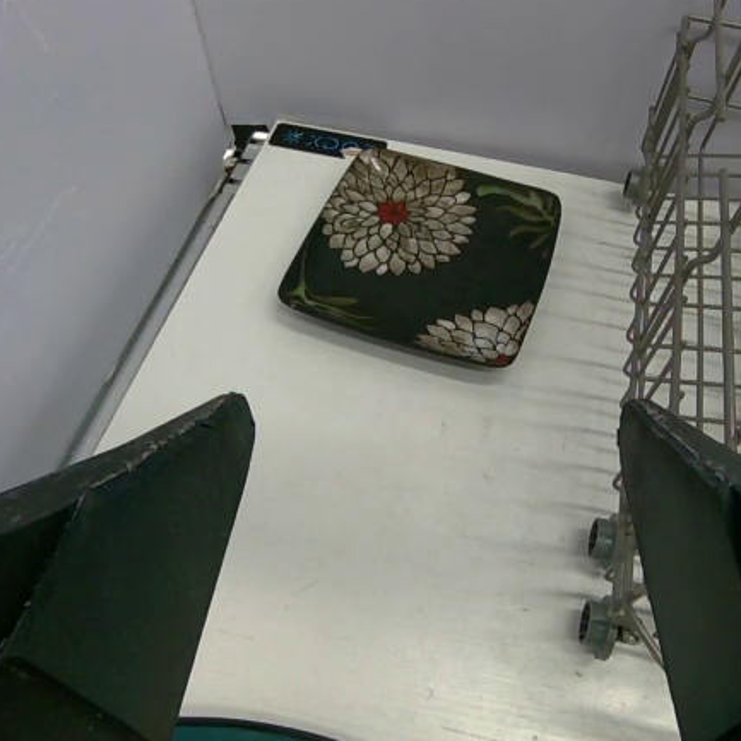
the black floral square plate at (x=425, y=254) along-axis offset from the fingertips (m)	0.326
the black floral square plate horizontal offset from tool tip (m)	left by 0.022
